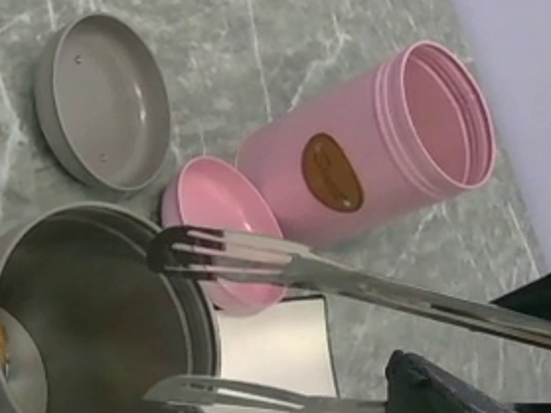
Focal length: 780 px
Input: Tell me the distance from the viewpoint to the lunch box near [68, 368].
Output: The lunch box near [68, 368] sits about 15.7 inches away.
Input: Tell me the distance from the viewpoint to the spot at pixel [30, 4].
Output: The spot at pixel [30, 4] sits about 19.9 inches away.
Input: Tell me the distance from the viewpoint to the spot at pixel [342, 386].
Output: The spot at pixel [342, 386] sits about 23.9 inches away.
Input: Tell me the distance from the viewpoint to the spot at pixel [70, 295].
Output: The spot at pixel [70, 295] sits about 14.5 inches away.
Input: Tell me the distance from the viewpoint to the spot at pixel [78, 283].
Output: The spot at pixel [78, 283] sits about 14.0 inches away.
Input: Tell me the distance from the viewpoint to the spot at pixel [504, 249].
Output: The spot at pixel [504, 249] sits about 34.0 inches away.
